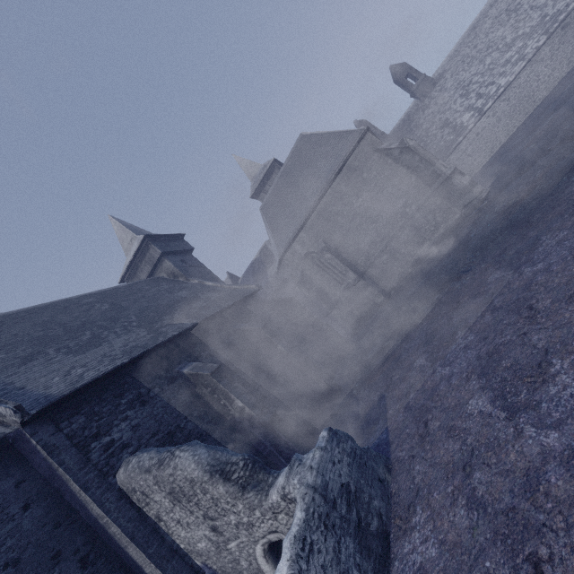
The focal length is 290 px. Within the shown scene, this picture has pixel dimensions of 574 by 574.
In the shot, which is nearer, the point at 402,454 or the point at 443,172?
the point at 402,454

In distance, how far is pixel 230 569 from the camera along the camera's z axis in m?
6.18

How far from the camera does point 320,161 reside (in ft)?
63.5

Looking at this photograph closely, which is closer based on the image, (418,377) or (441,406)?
(441,406)

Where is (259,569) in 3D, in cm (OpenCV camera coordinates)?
(-55, 569, 579)

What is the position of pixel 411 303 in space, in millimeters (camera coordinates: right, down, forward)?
(5982, 799, 13820)

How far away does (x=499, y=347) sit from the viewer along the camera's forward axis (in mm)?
6047

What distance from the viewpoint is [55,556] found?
5.90 m

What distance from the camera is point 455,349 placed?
748 centimetres

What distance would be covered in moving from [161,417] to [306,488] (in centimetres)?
576

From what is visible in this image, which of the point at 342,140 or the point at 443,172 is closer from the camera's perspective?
the point at 443,172

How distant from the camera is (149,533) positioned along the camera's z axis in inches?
256

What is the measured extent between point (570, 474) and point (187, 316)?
12.8 metres

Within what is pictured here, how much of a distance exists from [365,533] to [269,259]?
25897 millimetres

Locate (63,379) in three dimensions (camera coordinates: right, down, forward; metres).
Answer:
(-6.27, 2.60, 8.04)

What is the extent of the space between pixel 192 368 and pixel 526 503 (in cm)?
930

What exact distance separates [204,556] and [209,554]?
197 mm

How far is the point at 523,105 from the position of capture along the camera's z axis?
74.9ft

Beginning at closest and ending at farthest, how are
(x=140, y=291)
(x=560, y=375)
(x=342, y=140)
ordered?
(x=560, y=375) < (x=140, y=291) < (x=342, y=140)

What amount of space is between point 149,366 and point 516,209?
14546mm

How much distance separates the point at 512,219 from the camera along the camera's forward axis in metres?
10.4

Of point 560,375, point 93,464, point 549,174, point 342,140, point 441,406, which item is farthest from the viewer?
point 342,140

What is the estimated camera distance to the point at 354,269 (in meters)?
19.2
